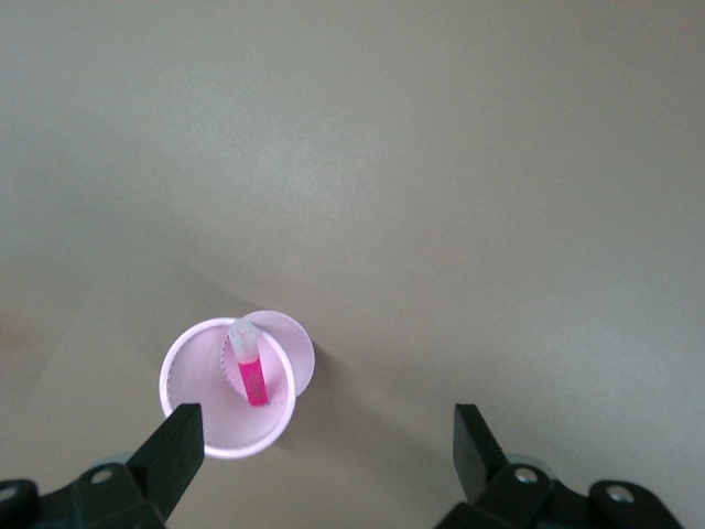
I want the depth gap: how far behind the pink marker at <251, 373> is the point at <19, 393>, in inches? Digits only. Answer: 3.6
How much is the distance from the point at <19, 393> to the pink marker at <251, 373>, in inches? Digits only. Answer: 10.0
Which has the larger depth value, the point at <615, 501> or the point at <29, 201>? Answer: point at <29, 201>
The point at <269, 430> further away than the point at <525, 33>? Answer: No.
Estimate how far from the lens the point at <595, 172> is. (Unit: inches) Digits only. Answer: 13.7
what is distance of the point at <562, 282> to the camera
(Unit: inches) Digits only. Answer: 13.7
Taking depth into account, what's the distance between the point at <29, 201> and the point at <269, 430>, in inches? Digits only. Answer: 12.1
